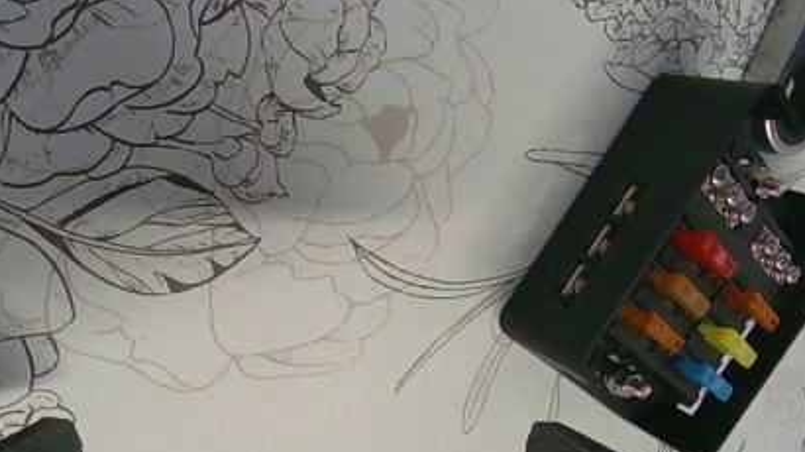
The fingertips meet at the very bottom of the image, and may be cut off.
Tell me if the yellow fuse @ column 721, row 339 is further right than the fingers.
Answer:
yes
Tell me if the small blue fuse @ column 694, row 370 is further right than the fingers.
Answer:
yes
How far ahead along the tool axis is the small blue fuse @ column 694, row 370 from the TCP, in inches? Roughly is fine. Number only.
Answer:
2
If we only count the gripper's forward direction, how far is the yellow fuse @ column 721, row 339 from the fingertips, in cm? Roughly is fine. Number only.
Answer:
6
